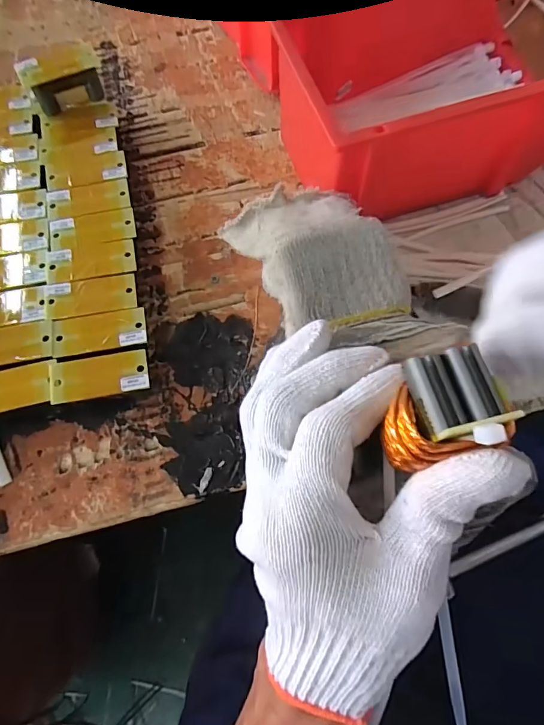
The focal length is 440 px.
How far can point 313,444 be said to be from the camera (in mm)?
178

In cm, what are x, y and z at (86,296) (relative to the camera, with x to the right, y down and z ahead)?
(-14.9, -5.3, 35.0)

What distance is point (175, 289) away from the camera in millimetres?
387

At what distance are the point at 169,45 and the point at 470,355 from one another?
1.741 ft

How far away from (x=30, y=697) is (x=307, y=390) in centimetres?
83.7

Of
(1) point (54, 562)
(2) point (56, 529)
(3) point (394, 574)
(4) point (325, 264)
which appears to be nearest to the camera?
(3) point (394, 574)

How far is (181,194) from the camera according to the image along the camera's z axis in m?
0.428

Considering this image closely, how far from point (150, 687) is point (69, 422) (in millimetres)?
887

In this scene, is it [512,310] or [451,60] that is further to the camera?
[451,60]

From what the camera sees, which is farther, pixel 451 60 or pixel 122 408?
pixel 451 60

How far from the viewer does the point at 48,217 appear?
37.7 centimetres

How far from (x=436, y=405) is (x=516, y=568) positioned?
1.479 ft

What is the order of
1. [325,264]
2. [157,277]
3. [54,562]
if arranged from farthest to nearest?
1. [54,562]
2. [157,277]
3. [325,264]

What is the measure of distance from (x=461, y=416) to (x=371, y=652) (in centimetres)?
10.0

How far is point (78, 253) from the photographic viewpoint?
1.193ft

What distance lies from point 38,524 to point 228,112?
43.2 cm

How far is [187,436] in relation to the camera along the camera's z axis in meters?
0.344

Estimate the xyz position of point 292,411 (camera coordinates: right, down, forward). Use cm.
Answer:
(0.9, 2.2, 19.3)

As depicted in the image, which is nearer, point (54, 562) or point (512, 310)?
point (512, 310)

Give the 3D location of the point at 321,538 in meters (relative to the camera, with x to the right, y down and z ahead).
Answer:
(0.019, 0.067, 0.166)

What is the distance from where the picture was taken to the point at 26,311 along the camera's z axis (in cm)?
33.9

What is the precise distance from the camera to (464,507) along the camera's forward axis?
162 millimetres

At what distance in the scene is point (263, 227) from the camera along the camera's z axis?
31.2 centimetres
